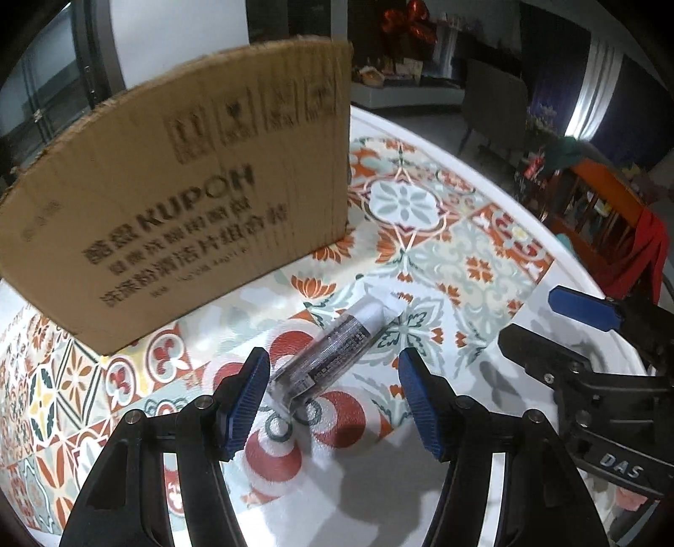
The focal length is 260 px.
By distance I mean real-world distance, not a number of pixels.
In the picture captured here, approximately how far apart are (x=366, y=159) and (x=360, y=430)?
11.22 inches

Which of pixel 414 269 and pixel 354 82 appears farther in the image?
pixel 354 82

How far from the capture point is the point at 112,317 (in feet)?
0.415

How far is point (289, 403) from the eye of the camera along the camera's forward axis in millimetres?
133

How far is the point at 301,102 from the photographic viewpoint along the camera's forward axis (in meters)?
0.100

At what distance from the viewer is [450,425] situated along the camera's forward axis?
2.65 inches

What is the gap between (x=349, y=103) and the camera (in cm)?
11.5

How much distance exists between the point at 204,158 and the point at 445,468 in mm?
211

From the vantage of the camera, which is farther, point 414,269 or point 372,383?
point 414,269

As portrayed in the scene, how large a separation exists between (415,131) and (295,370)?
2.370 metres

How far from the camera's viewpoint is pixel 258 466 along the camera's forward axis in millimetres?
120

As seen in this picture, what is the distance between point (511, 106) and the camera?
769mm

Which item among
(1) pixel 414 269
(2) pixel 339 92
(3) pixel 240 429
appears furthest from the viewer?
(1) pixel 414 269

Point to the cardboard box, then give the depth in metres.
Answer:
(177, 197), 0.104 metres

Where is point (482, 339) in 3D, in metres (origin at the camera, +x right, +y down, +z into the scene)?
(0.108, 0.039, 0.162)

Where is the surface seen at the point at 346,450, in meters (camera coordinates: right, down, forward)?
(0.007, 0.094, 0.127)

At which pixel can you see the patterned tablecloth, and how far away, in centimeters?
[454, 256], 20.3 centimeters

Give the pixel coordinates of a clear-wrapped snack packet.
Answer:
(332, 351)

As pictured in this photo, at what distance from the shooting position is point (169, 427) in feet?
0.212

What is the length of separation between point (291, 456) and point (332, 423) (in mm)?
32
